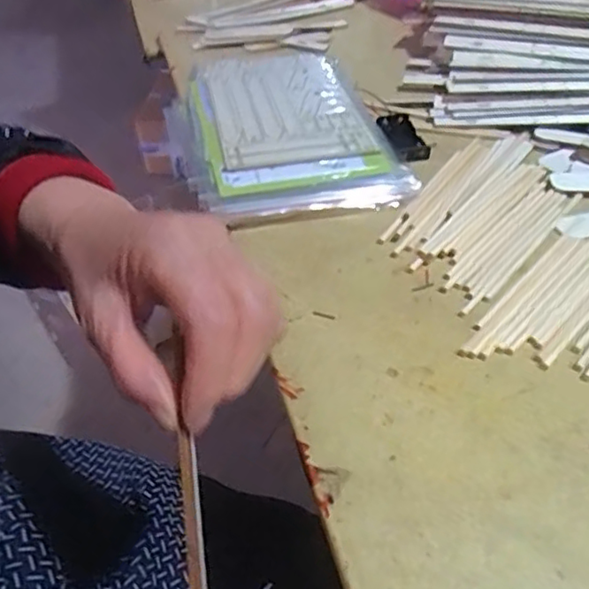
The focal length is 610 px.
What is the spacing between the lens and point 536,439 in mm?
330

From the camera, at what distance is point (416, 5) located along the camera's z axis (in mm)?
775

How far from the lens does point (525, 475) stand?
0.315 m

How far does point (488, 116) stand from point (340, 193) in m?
0.192

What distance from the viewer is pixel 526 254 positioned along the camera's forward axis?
43.6 cm

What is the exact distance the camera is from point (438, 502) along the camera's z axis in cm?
30.4

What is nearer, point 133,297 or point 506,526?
point 133,297

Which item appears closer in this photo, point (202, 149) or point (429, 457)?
point (429, 457)

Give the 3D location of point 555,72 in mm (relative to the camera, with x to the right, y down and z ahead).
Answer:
(256, -217, 598)

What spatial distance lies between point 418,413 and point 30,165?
251mm

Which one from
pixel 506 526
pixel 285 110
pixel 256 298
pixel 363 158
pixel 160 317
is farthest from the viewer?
pixel 160 317

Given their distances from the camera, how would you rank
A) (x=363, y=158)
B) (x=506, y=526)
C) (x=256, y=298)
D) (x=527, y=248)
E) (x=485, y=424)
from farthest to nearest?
(x=363, y=158) → (x=527, y=248) → (x=485, y=424) → (x=506, y=526) → (x=256, y=298)

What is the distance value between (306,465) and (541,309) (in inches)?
7.34

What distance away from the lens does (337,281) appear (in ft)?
1.398

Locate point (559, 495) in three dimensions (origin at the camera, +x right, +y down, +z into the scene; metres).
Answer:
(0.133, 0.101, 0.307)

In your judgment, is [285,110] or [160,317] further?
[160,317]

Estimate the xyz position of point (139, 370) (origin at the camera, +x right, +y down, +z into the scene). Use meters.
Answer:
(-0.063, 0.031, 0.250)

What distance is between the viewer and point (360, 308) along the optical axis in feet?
1.341

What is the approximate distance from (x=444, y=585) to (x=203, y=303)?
0.169 metres

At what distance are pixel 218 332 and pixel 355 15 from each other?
0.679 m

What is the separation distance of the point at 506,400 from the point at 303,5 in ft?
2.240

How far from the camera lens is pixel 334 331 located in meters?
0.394

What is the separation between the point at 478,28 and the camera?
64.2 centimetres
